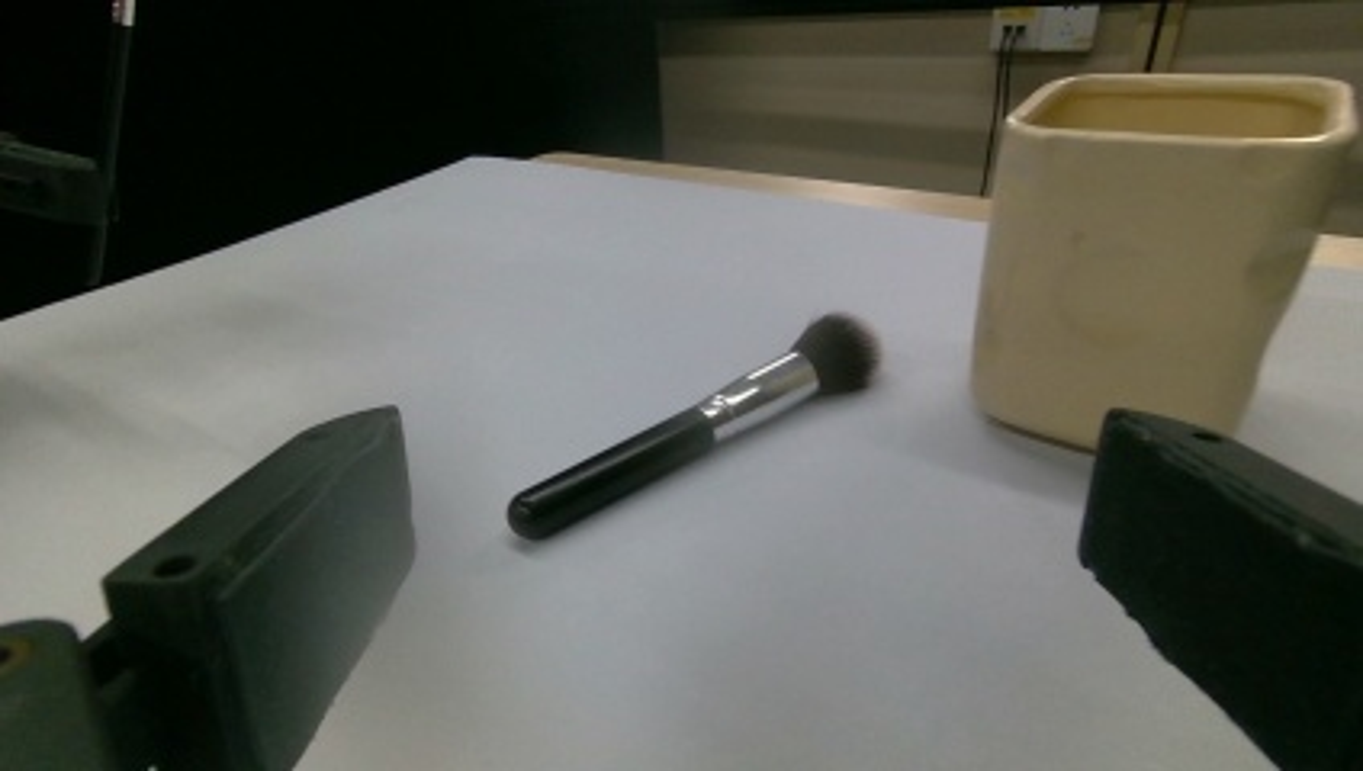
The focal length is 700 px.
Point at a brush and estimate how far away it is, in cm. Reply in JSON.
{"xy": [692, 425], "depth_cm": 25.7}
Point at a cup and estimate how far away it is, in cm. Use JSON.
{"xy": [1149, 255], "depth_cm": 19.4}
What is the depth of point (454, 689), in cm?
19.1
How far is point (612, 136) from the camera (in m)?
1.45
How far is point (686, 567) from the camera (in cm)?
21.8
